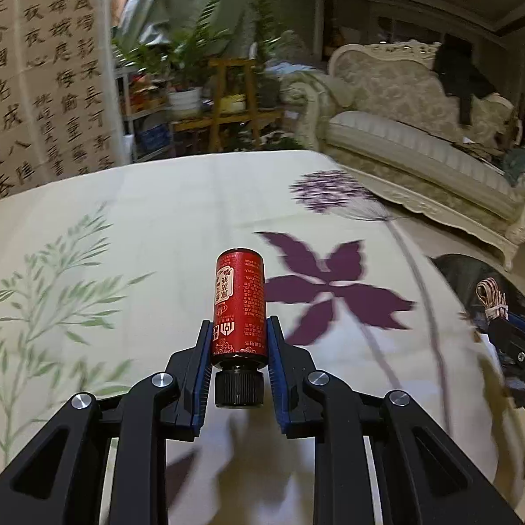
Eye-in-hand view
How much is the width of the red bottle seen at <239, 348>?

It's about 2.1 cm across.

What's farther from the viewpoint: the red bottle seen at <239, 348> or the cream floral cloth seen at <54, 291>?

My answer is the cream floral cloth.

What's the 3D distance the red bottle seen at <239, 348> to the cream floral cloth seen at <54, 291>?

Somewhere around 18.4 cm.

